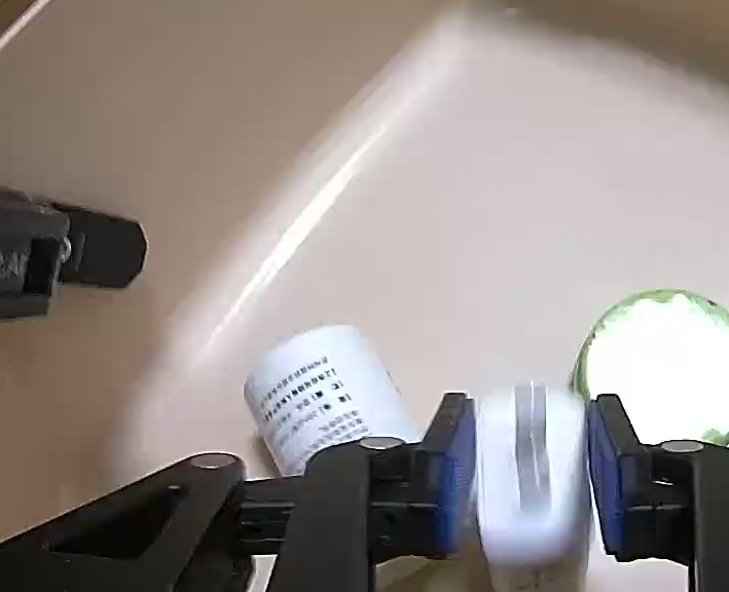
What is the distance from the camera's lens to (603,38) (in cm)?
27.1

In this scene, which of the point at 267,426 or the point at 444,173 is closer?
the point at 267,426

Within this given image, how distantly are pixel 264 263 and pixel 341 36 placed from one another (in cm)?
7.9

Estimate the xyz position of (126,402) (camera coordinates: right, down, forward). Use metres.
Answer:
(-0.074, 0.033, 0.229)

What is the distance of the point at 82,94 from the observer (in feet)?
0.57

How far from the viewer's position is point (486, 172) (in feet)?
0.84

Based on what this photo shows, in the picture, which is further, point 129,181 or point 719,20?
point 719,20

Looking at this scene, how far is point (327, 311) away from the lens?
0.24m

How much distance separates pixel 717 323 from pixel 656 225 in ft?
0.17

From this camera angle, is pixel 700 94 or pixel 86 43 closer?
pixel 86 43

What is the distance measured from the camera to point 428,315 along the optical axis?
0.775 ft

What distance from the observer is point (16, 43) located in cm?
15.4

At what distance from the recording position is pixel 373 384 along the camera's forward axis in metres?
0.19

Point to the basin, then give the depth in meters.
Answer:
[295, 9], 0.224 meters

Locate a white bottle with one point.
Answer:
[326,405]

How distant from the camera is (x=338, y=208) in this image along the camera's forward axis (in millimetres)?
261

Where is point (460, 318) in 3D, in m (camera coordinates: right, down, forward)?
(0.029, 0.007, 0.233)

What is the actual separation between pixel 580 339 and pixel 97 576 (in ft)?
0.59

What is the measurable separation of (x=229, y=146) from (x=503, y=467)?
138mm
